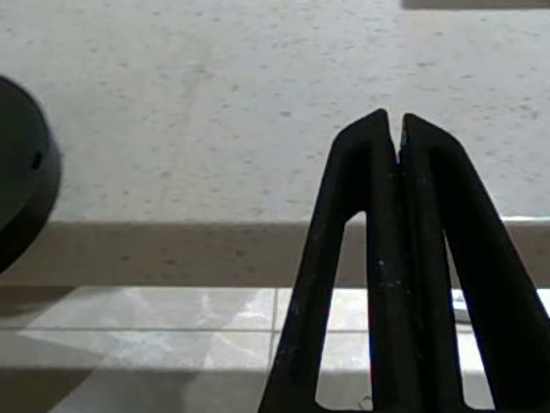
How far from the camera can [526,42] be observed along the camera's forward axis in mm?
433

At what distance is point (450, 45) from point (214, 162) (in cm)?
14.4

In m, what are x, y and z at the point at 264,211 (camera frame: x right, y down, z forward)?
(-0.003, 0.002, 0.351)

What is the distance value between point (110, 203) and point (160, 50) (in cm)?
11.7

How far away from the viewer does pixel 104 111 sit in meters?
0.411

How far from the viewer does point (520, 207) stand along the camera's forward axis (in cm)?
34.3

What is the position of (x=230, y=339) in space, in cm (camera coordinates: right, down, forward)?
(-7.6, 24.4, 160.1)

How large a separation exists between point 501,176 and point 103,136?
7.01 inches

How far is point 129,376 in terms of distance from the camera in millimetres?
1562

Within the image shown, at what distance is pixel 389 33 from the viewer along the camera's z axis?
1.466ft

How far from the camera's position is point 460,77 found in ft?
1.357

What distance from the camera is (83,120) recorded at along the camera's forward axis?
0.407 metres

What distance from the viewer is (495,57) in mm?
424

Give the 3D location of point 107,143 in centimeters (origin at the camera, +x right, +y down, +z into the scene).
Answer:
(-7.4, -2.9, 39.3)

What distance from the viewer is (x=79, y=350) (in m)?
1.612
